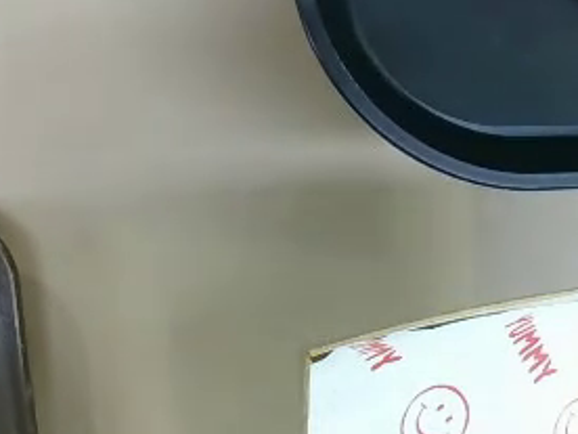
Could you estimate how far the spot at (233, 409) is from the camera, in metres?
approximately 0.330 metres

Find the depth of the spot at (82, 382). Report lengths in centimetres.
approximately 32.6 centimetres

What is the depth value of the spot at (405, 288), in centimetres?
approximately 33.3 centimetres

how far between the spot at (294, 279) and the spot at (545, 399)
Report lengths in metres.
approximately 0.177 metres

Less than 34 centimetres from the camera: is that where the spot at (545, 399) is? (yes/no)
yes

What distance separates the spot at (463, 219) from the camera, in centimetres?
approximately 33.4 centimetres

